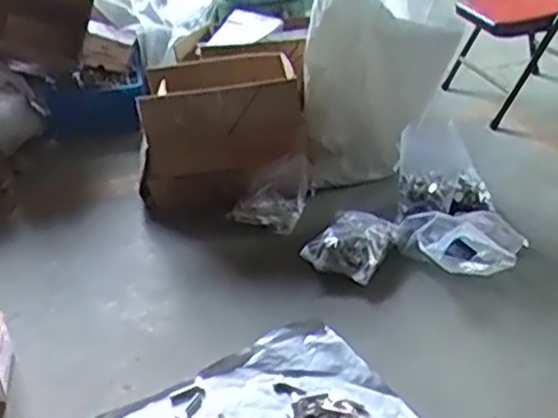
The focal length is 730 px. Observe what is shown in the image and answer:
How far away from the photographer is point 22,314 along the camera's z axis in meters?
1.353

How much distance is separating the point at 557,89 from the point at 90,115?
1205 mm

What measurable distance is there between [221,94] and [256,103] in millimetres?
75

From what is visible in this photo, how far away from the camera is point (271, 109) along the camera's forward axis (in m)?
1.512

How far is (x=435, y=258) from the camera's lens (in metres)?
1.314

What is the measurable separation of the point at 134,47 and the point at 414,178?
0.979 meters

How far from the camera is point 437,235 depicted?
4.436 feet

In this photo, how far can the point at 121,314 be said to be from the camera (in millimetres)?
1297

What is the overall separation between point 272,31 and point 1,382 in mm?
1026

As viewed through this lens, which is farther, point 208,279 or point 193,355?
point 208,279

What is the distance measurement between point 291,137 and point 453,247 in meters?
0.451

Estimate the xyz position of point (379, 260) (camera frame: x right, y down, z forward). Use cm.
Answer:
(18.3, 9.5, 133.7)

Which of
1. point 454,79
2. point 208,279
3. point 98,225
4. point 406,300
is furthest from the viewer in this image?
point 454,79

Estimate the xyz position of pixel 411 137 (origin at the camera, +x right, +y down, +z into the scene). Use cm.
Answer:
(25.9, -14.0, 143.3)

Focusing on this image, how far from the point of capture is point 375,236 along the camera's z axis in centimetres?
136.4

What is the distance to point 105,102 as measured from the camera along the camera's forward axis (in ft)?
6.358

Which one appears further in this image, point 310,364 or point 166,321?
point 166,321

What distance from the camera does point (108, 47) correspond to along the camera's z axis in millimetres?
2036

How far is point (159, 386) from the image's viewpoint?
1137 millimetres

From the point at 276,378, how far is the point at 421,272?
0.332 m

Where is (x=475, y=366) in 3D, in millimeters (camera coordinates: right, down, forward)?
(339, 272, 1265)

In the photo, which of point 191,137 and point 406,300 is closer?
point 406,300

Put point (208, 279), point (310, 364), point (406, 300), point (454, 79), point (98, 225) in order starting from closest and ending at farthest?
point (310, 364), point (406, 300), point (208, 279), point (98, 225), point (454, 79)
